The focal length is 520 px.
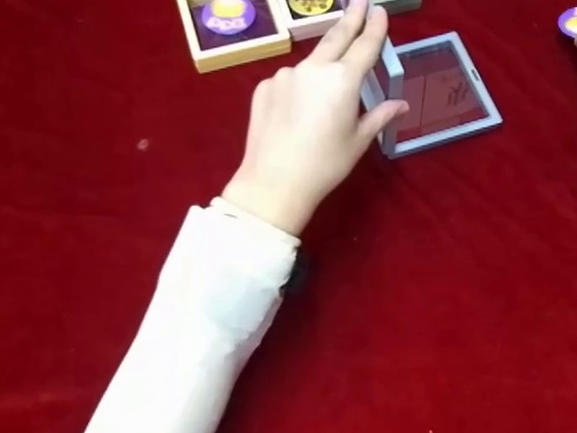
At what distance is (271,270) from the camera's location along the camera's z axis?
0.306 meters

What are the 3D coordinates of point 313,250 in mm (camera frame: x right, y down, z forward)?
(21, 27, 416)

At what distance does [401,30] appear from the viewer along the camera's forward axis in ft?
1.678

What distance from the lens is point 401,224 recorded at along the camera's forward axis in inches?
16.50

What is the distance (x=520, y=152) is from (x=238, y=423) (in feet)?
1.039

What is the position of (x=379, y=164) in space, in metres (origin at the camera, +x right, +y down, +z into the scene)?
(0.079, -0.045, 0.445)

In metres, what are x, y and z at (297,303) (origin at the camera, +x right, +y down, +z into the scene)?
(0.008, 0.066, 0.399)

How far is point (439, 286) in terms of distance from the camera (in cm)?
39.5

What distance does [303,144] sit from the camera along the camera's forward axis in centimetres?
31.1

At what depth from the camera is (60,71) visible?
1.699 ft

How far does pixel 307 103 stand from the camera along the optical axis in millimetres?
313

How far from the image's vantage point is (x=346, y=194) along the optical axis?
17.13 inches

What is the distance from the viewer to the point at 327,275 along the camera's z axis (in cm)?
40.7
